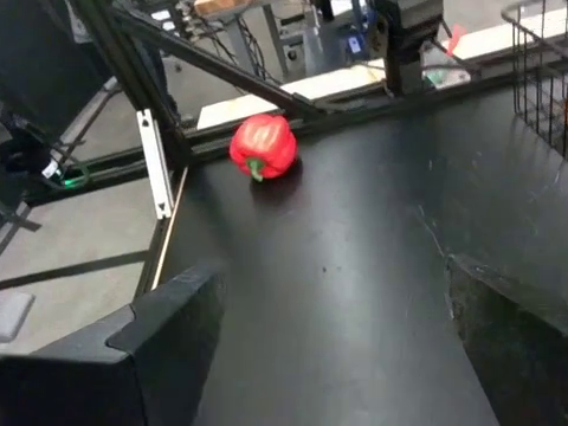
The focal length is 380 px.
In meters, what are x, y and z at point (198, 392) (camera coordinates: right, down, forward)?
(-0.019, 0.040, 0.088)

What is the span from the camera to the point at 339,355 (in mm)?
327

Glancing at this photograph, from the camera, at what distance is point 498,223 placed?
370mm

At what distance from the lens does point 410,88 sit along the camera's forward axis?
54.2 centimetres

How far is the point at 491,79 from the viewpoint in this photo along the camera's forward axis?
524 millimetres

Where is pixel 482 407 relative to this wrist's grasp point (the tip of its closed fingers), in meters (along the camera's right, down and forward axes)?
(0.124, 0.121, 0.158)

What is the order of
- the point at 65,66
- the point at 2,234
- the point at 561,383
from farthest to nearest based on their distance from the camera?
1. the point at 65,66
2. the point at 2,234
3. the point at 561,383

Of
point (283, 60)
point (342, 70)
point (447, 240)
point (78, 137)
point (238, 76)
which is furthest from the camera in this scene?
point (78, 137)

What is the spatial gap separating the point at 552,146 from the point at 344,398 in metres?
0.360

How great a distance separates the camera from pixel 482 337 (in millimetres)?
86

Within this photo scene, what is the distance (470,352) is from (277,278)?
0.320 meters

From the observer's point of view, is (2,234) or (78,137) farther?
(78,137)

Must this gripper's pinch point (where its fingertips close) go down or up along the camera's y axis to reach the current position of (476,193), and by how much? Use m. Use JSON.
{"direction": "up", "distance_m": 0.039}

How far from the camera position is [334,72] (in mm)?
685

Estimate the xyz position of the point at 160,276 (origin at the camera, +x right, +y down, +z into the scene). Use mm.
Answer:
(-144, 74, 462)

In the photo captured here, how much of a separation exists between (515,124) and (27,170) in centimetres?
70.8

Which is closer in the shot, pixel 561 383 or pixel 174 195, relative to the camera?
pixel 561 383

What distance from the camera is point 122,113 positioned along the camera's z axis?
3.055 m

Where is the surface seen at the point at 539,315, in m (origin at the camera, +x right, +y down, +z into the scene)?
(0.047, 0.019, 0.068)

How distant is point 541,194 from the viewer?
1.241 feet

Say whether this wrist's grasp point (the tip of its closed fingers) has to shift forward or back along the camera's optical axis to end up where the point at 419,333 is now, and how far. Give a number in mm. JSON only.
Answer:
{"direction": "forward", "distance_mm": 211}

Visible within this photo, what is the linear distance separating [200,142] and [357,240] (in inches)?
13.47

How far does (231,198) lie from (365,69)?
1.108 feet

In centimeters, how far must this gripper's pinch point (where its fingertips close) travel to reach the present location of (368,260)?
28.7

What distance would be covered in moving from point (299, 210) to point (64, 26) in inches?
140.78

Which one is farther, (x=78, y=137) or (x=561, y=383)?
(x=78, y=137)

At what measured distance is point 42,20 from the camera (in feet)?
9.987
